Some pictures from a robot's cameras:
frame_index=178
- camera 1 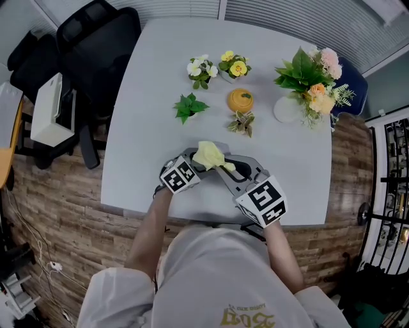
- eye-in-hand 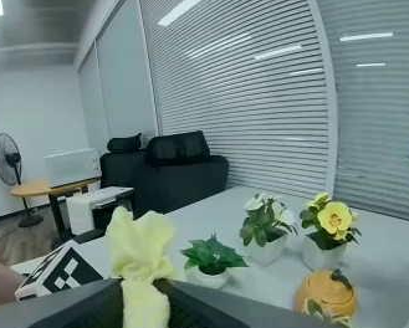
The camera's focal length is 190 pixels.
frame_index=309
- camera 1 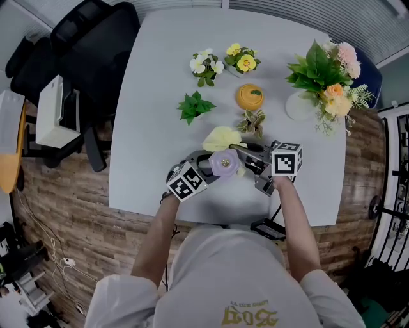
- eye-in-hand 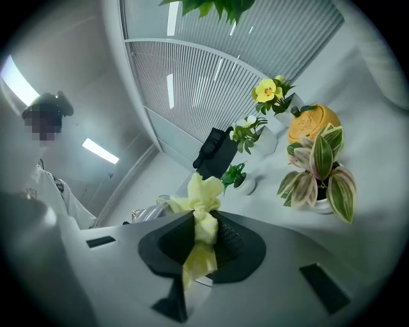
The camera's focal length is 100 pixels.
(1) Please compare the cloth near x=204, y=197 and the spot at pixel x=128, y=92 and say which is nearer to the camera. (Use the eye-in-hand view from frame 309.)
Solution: The cloth near x=204, y=197.
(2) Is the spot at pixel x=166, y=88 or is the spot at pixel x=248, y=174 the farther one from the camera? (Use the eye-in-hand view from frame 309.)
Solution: The spot at pixel x=166, y=88.
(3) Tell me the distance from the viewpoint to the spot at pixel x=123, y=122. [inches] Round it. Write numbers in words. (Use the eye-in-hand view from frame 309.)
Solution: Seventy-seven inches.
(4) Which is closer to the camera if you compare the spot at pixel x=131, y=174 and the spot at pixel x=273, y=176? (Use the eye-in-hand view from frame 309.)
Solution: The spot at pixel x=273, y=176.
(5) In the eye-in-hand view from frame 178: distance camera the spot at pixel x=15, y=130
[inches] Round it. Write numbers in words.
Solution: Seventy-six inches.
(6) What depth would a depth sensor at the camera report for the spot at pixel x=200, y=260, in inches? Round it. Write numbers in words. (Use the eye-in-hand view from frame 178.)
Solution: Twelve inches.
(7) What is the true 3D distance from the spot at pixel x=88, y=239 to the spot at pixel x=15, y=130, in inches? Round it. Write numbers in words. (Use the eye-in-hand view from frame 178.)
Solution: One hundred fourteen inches.
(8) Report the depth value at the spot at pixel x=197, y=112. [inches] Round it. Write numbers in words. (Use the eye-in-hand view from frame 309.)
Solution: Forty inches.
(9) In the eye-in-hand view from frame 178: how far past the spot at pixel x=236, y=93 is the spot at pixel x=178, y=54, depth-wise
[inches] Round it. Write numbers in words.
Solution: Eight inches.
